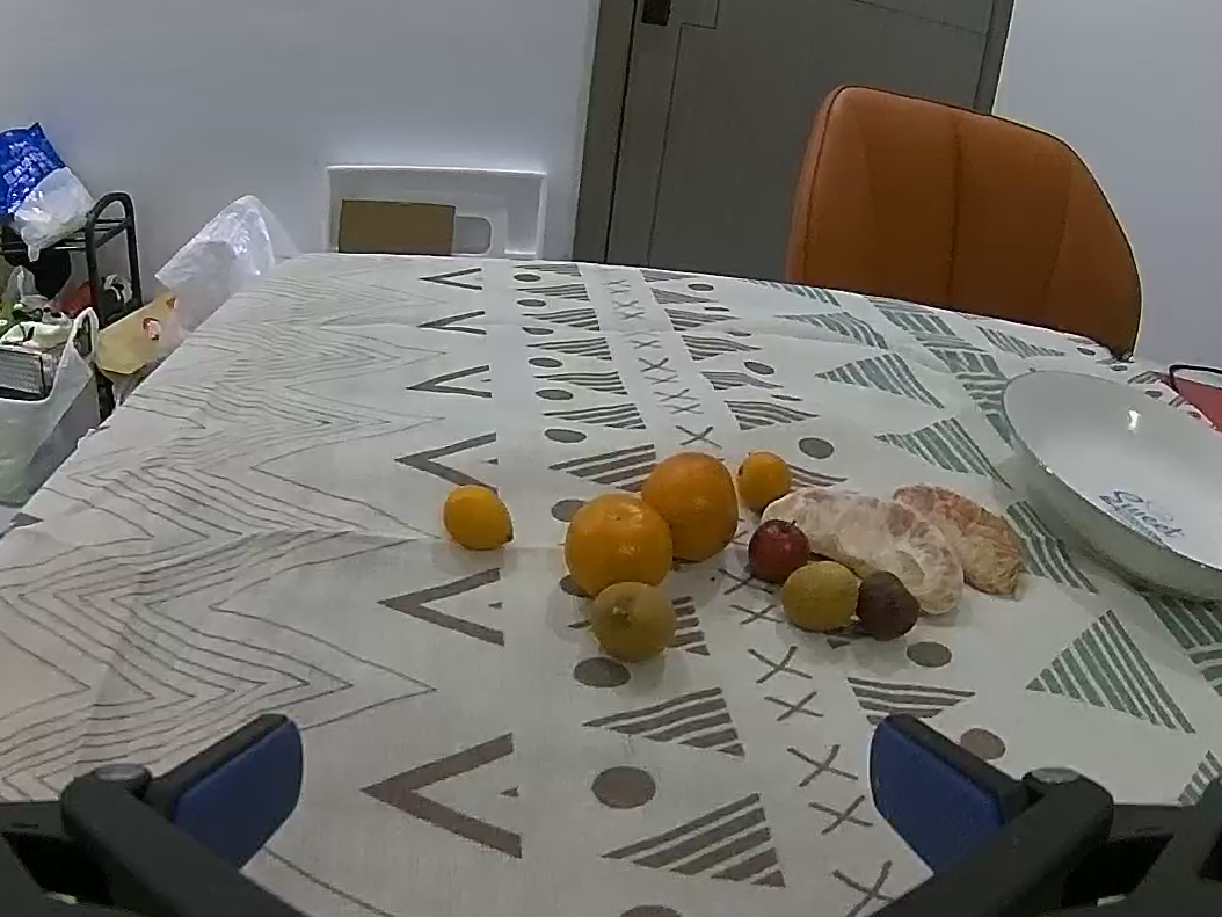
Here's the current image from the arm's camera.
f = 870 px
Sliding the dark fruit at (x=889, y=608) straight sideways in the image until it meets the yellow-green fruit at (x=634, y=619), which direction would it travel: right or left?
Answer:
left
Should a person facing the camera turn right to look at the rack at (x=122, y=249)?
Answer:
yes
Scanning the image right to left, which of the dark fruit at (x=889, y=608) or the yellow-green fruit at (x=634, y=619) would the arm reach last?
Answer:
the yellow-green fruit
